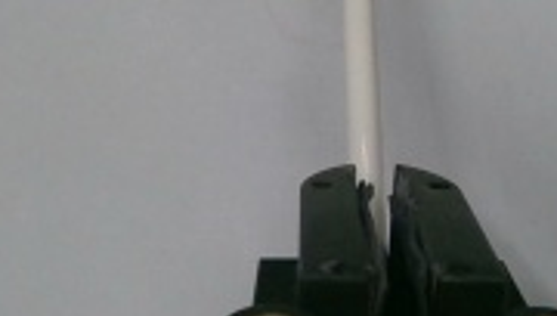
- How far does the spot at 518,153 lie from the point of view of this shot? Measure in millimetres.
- Roughly 148 mm.
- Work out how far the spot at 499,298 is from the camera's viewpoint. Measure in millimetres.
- Roughly 72 mm.
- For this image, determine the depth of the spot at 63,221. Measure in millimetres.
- Roughly 160 mm.
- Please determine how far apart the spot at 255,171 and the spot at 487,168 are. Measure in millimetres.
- Roughly 53 mm.
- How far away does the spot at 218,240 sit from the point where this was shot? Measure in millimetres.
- Roughly 150 mm.
